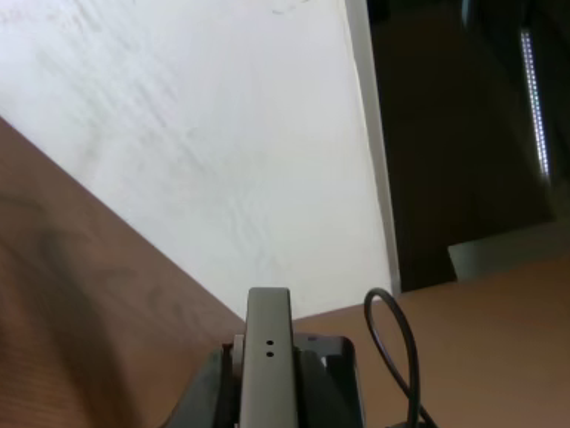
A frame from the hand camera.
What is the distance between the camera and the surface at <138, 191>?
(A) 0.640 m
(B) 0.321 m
A
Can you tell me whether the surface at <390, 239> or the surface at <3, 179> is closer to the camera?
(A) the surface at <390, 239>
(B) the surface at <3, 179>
B
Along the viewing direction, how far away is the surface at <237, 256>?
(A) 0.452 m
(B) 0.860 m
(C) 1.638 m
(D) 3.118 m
B
